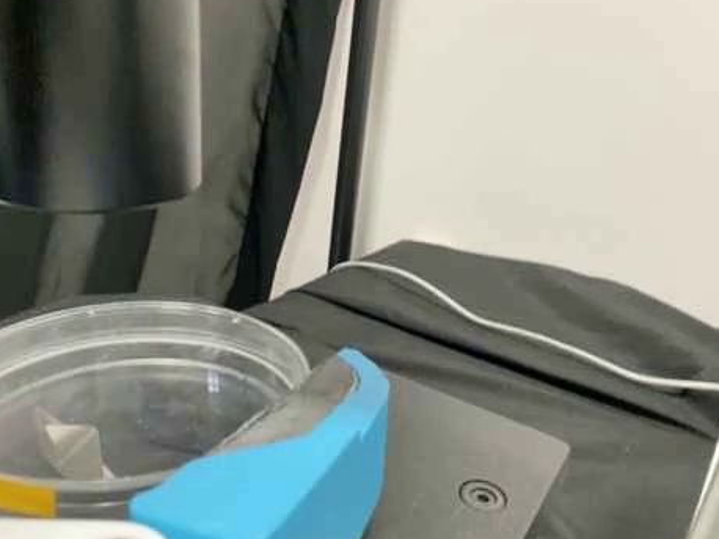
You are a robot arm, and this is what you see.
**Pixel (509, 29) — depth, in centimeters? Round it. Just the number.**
97

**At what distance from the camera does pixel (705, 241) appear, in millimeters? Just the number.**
919

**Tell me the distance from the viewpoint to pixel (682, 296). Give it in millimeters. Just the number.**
952

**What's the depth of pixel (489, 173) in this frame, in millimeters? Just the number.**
1045

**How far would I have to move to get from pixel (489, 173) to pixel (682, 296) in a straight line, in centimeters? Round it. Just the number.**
31

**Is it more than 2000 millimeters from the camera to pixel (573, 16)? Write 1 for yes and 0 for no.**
0

